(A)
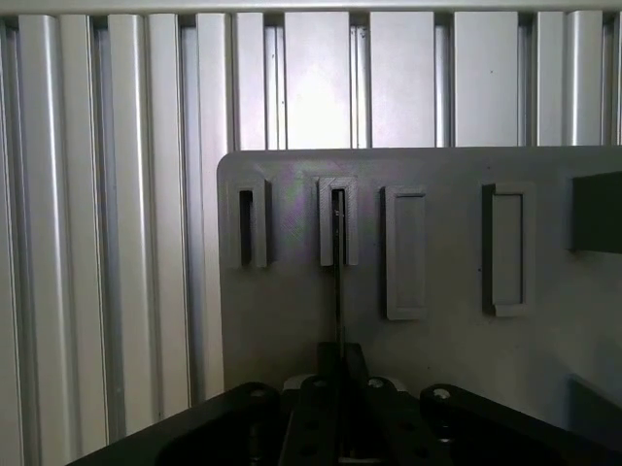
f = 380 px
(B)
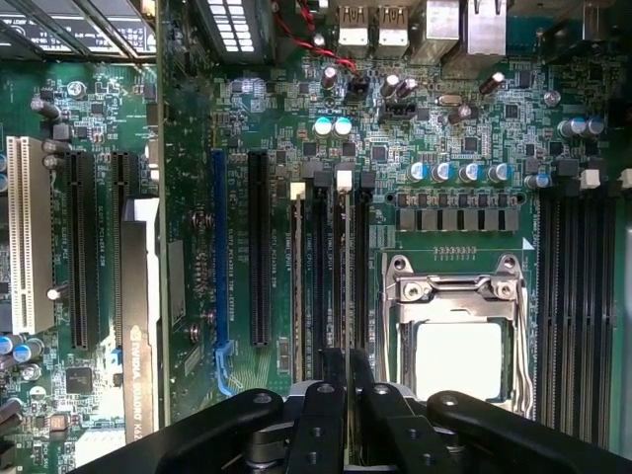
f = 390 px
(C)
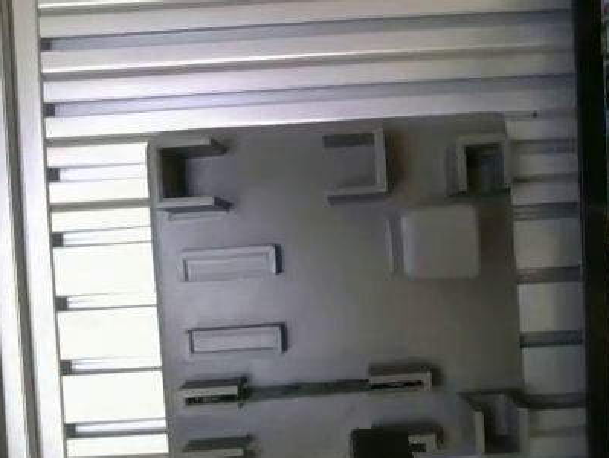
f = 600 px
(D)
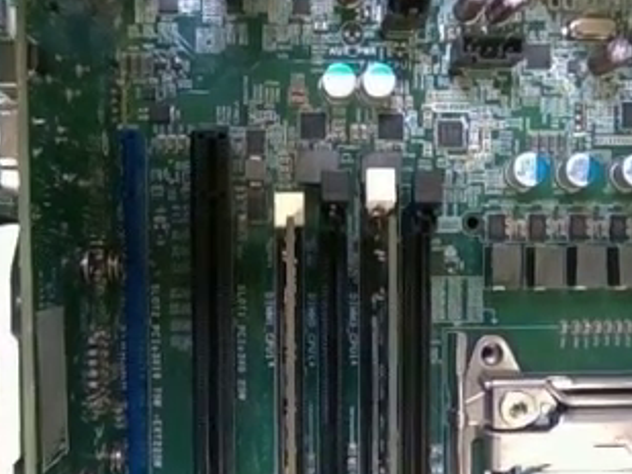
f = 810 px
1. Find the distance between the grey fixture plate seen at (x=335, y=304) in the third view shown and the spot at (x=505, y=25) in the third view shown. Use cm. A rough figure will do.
20cm.
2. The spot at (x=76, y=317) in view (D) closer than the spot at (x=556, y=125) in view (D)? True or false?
True.
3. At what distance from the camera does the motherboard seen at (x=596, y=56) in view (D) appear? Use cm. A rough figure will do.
20cm.
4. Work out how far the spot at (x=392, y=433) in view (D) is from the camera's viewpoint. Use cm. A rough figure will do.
19cm.
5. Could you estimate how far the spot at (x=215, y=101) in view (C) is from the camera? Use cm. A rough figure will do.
38cm.
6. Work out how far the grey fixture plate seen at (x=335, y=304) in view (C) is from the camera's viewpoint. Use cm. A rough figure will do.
36cm.
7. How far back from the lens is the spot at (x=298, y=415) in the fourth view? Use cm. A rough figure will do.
19cm.
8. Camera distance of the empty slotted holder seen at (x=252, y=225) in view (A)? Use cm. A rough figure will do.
16cm.
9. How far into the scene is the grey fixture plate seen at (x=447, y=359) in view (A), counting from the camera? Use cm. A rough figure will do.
18cm.
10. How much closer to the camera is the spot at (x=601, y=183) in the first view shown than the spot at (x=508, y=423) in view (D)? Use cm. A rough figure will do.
4cm.
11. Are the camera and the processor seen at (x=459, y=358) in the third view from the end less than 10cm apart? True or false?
False.
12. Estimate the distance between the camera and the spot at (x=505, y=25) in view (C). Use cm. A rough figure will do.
37cm.
